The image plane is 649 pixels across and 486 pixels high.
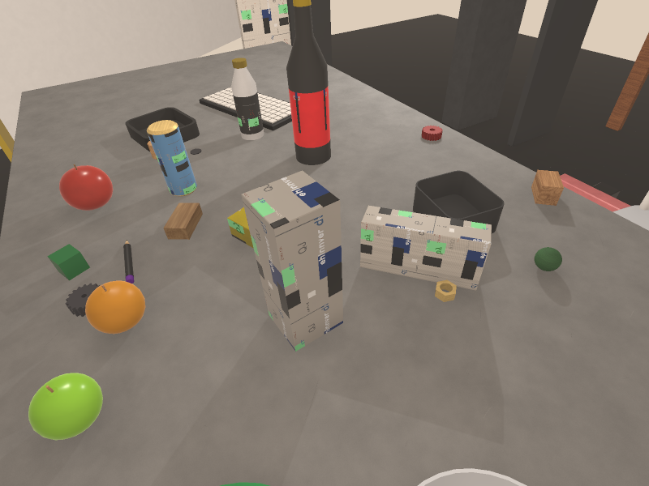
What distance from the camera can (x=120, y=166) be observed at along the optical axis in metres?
0.842

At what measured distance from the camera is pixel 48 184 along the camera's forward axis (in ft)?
2.625

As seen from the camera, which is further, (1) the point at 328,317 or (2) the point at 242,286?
(2) the point at 242,286

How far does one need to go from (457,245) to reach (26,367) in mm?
559

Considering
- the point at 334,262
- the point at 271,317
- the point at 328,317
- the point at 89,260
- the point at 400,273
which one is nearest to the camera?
the point at 334,262

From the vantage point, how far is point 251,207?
37.5cm

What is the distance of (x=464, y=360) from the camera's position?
452 mm

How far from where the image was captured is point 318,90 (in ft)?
2.323

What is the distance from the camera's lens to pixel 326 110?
29.41 inches

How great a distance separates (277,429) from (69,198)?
554mm

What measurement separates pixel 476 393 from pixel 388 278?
0.191 metres

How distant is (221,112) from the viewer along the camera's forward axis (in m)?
1.035

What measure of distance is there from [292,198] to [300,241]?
43 millimetres

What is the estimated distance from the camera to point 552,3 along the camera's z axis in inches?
82.93

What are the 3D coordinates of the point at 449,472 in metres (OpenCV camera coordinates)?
(0.107, 0.198, 0.330)

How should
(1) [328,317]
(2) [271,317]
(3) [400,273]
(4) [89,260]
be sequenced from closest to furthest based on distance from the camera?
1. (1) [328,317]
2. (2) [271,317]
3. (3) [400,273]
4. (4) [89,260]

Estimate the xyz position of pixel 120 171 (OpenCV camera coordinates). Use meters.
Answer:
(-0.438, -0.154, 0.826)

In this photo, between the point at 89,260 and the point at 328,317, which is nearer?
the point at 328,317

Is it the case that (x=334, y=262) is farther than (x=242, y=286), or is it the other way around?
(x=242, y=286)

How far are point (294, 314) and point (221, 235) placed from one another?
0.904 feet

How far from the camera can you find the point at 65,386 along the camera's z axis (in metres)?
0.388

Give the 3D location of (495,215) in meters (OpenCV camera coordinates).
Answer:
(0.263, -0.042, 0.591)

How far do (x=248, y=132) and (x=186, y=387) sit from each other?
0.618m
